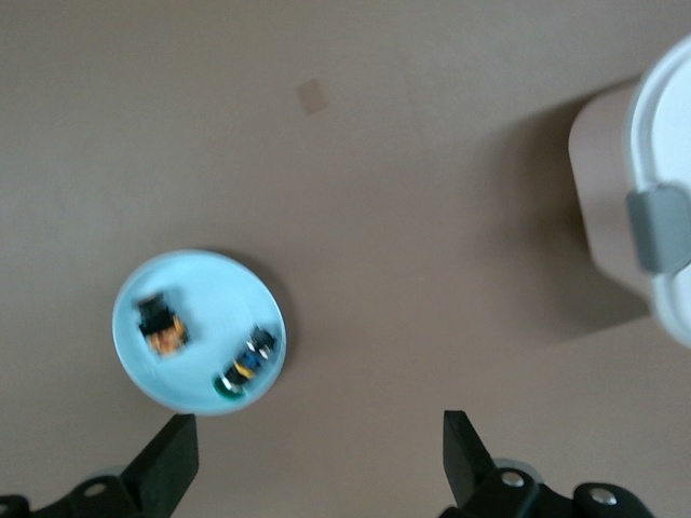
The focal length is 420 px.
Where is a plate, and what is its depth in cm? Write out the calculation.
Pixel: (219, 299)
Opposite edges: (112, 332), (285, 332)
Apparent span = 285 − 112 = 173 px
True span ≈ 18.8 cm
Depth = focal length × true span ÷ apparent span = 420 × 18.8 ÷ 173 = 45.6 cm
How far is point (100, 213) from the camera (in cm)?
43.1
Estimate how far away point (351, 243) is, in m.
0.444
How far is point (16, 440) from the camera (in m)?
0.492
